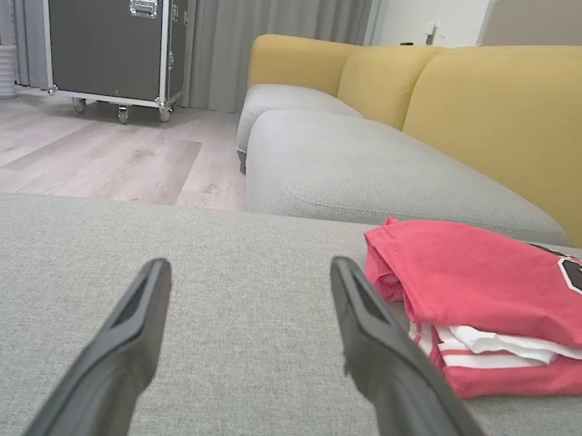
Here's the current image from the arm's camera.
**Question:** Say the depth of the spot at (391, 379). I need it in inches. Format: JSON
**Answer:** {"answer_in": 2.9}

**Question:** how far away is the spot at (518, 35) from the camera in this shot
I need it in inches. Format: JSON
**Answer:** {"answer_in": 63.0}

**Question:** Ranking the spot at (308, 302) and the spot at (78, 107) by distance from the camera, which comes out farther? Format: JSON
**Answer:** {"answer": "spot at (78, 107)"}

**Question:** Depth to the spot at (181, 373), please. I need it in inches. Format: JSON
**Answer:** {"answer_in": 8.8}

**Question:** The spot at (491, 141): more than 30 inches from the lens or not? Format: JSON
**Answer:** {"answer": true}

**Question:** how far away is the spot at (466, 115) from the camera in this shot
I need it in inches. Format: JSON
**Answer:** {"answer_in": 50.4}

